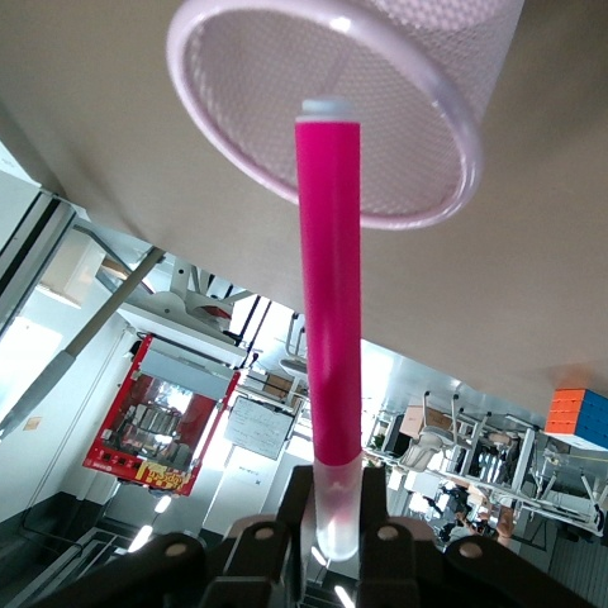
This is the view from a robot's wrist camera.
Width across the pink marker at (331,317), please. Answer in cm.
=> 1.4 cm
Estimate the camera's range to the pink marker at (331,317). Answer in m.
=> 0.123 m
